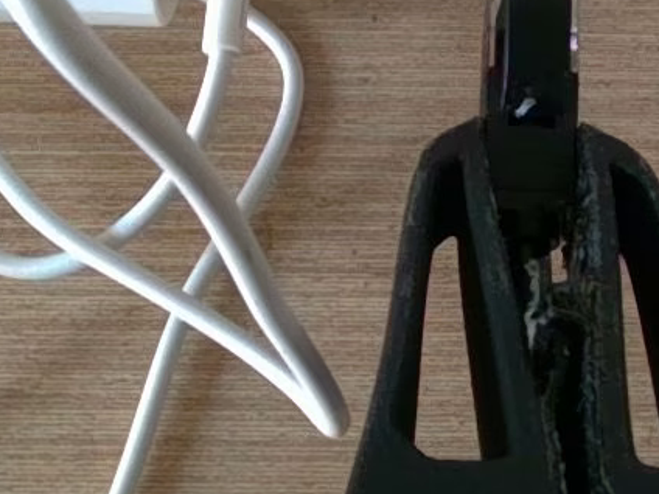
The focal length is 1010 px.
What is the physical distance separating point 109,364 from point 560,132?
0.075m

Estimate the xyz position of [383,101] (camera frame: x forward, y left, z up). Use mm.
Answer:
(156, -9, 23)

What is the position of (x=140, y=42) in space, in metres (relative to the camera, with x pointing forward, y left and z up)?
(0.164, 0.030, 0.033)

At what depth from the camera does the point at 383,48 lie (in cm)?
15.8

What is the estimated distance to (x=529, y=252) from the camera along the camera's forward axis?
11.2cm

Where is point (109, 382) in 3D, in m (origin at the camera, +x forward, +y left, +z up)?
(0.150, 0.031, -0.019)

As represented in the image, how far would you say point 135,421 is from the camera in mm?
145

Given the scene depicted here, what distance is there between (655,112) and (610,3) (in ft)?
0.064

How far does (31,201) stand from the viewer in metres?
0.139

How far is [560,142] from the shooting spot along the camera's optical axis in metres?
0.115

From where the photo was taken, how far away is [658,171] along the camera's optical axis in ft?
0.487

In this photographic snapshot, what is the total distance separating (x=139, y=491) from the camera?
0.481 feet

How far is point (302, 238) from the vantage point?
0.153 metres

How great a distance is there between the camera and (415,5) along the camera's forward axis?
159 millimetres
